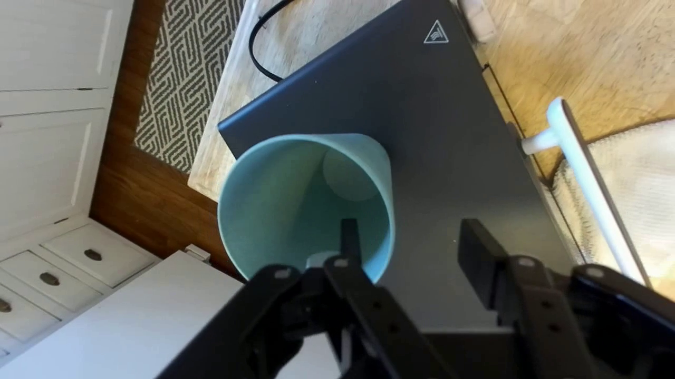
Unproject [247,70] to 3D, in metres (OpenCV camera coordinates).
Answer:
(-0.124, -0.162, 0.512)

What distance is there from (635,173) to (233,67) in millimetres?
497

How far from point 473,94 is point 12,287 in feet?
5.241

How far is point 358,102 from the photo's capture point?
0.956 feet

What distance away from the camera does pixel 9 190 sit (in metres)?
1.277

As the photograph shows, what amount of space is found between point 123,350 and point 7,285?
0.516 meters

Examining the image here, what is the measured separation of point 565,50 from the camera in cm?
41.8

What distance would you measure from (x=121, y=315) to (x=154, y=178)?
1.907 ft

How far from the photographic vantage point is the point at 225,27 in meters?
1.329

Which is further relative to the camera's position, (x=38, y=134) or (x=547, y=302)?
(x=38, y=134)

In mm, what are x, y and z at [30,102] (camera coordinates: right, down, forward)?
(-958, -279, 1196)

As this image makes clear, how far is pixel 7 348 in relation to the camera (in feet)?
3.634

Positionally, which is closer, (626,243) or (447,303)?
(626,243)

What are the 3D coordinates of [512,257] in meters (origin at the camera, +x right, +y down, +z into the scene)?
(0.057, 0.022, 0.129)

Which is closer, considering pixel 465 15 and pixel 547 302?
pixel 547 302

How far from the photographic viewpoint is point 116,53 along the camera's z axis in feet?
4.662

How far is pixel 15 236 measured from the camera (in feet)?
4.530

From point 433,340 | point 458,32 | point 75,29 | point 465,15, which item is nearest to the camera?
point 433,340

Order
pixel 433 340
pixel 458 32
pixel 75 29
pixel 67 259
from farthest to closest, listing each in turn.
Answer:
pixel 67 259 > pixel 75 29 > pixel 458 32 > pixel 433 340

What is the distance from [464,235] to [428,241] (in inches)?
5.98

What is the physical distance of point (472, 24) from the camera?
0.285m

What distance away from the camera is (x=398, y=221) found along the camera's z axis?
31.2cm

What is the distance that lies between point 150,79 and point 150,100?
0.080m
